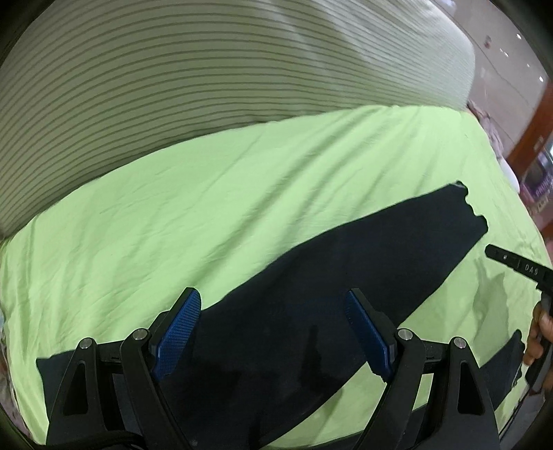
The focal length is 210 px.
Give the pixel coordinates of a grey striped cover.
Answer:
(207, 69)

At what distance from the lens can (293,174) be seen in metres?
0.240

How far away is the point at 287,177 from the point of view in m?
0.239

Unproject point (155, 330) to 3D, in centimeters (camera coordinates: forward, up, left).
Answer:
(7.3, -4.2, 4.9)

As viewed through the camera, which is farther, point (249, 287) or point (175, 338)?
point (249, 287)

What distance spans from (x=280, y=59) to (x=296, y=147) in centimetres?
12.9

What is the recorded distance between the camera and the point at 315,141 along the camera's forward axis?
25.8 centimetres

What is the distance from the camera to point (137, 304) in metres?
0.155

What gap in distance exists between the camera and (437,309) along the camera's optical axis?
0.184 metres

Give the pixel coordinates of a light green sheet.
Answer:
(172, 215)

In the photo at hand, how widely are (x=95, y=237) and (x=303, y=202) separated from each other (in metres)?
0.227

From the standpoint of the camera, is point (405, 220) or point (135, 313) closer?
point (135, 313)

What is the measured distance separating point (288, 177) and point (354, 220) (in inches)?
3.50

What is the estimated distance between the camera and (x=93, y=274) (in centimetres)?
15.0

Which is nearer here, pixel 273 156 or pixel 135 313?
pixel 135 313

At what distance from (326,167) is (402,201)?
107 millimetres

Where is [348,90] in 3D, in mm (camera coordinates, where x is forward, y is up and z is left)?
(275, 227, -123)

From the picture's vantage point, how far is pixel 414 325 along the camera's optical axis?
0.586 feet

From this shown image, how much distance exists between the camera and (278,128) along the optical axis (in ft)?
0.878
